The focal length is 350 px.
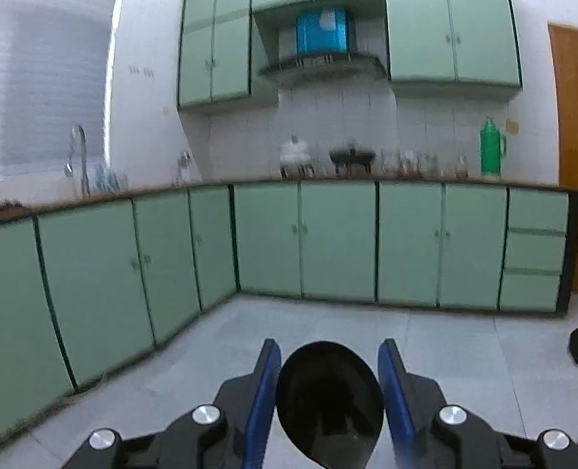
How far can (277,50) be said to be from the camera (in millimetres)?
2534

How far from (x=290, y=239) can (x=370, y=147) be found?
89.6 cm

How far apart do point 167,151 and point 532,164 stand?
260.1 centimetres

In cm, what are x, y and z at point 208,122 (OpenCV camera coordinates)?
(-71.0, -96.5, 287.8)

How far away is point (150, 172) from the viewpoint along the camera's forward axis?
7.568ft

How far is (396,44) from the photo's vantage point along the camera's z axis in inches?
70.43

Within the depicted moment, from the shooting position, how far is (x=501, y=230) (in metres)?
1.648

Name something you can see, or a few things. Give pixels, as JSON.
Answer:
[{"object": "black plastic spoon", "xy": [329, 405]}]

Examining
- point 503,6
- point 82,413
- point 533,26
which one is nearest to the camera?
point 82,413

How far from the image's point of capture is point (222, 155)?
2.909 m

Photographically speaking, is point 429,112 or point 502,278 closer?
point 502,278

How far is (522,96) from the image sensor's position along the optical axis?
74.78 inches

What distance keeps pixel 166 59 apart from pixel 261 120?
0.924 meters

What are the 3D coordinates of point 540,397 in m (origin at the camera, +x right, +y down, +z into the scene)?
(0.951, 0.613, 0.981)

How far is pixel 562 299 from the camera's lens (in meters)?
1.540

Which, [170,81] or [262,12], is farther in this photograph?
[170,81]

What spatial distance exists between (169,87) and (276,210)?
1.298 metres

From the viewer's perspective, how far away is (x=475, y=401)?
104.8cm
